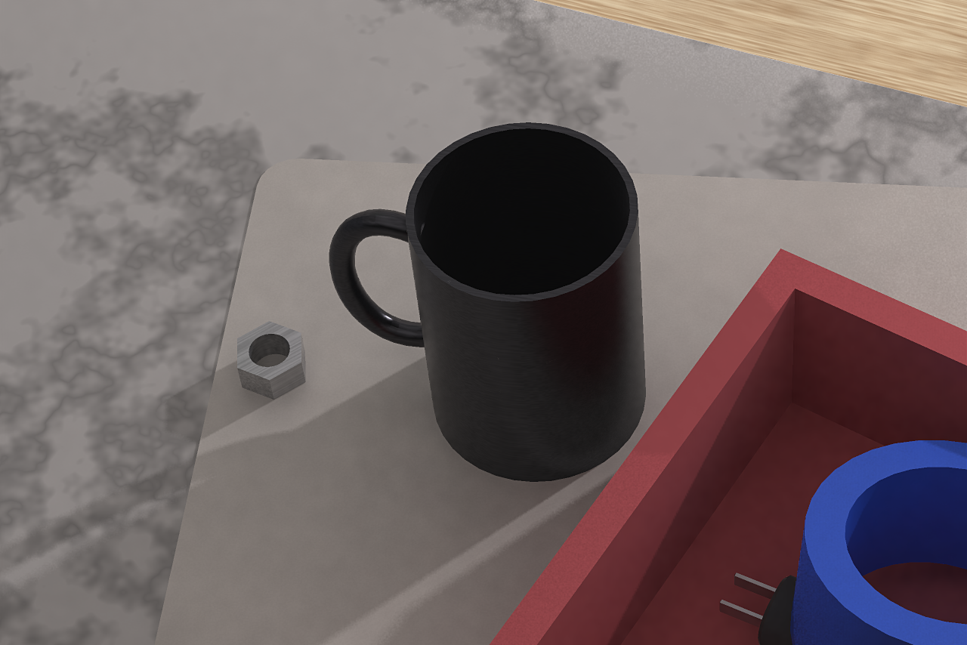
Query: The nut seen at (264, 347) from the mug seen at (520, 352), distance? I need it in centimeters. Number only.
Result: 14.8
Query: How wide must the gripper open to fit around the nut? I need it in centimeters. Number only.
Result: 2.7
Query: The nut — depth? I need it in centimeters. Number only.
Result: 107.9
